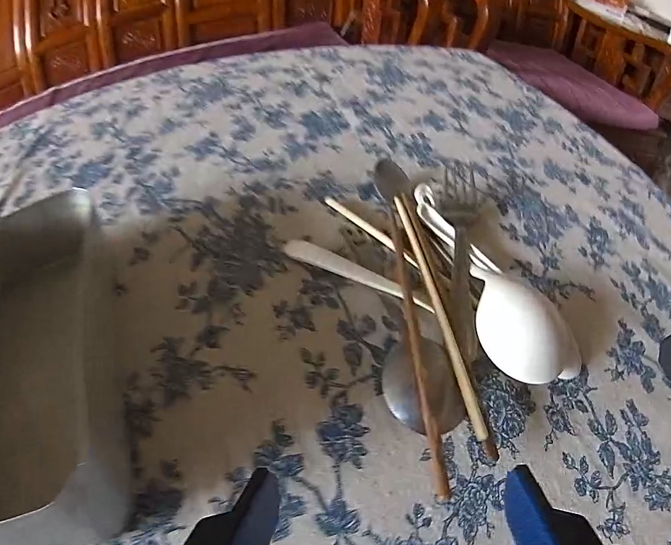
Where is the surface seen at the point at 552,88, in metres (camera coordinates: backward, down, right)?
(-0.845, -0.449, 0.467)

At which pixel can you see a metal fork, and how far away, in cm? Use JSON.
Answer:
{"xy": [460, 215], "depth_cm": 30.9}

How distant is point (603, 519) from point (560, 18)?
1.647m

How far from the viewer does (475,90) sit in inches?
20.57

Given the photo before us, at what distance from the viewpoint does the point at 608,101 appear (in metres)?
0.879

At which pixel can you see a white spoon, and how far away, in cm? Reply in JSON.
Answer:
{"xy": [518, 324], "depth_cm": 20.5}

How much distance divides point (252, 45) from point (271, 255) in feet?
3.050

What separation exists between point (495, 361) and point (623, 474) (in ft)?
0.314

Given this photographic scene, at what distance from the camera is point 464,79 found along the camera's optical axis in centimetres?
55.6

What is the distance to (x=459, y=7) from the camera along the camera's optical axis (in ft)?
2.634

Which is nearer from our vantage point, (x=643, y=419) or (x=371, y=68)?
(x=643, y=419)

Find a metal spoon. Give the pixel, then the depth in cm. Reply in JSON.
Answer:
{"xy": [399, 390], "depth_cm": 20.3}

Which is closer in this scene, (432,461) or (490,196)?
(432,461)

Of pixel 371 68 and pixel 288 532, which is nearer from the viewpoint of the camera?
pixel 288 532

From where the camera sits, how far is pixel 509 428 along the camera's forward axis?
19.4 centimetres

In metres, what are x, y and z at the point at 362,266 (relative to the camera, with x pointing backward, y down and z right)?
(-0.272, -0.004, 0.017)

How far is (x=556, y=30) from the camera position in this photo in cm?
125.8

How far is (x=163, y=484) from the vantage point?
171 mm

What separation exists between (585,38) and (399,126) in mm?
1281

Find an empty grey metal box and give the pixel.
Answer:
(5, 370)

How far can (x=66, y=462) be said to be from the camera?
0.577 feet
